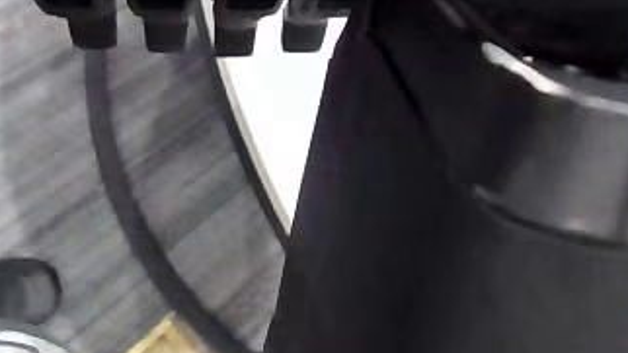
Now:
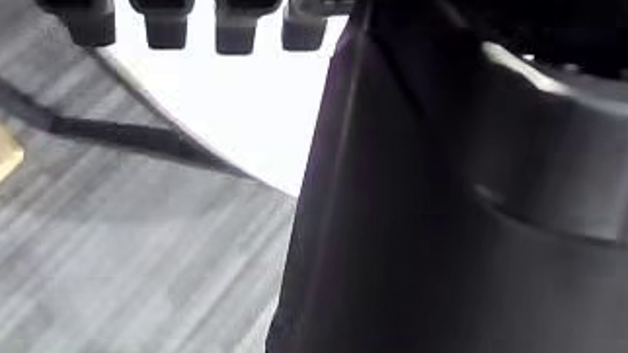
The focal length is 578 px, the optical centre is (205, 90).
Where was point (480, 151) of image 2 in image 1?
on the gripper
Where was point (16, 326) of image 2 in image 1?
out of view
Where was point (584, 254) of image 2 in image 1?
on the gripper
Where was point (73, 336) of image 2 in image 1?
out of view
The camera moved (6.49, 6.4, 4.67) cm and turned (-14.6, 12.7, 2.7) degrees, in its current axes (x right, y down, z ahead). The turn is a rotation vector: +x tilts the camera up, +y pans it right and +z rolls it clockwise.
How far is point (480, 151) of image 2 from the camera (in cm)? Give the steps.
Match in image 1: it moves with the camera, so can't triangulate
Estimated depth ≈ 4.8 cm
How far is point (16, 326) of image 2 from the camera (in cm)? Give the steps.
Match in image 1: out of view, so can't triangulate
Estimated depth ≈ 66.3 cm
